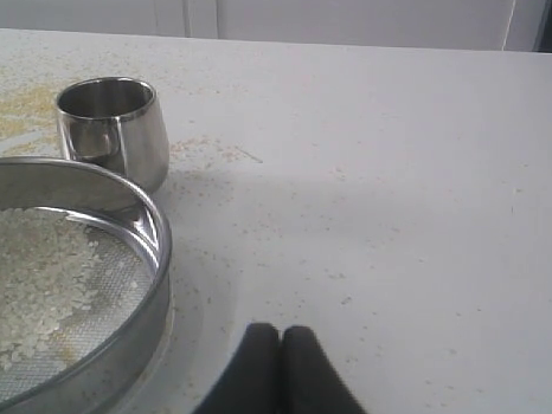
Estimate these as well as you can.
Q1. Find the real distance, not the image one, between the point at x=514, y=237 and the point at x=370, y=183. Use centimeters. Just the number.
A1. 11.6

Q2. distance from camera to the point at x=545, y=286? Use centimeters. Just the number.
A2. 37.0

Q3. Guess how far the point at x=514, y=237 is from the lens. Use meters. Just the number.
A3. 0.412

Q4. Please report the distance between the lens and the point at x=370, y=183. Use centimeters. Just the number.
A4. 46.9

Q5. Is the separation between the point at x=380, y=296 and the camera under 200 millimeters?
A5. No

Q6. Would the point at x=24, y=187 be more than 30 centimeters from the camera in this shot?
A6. Yes

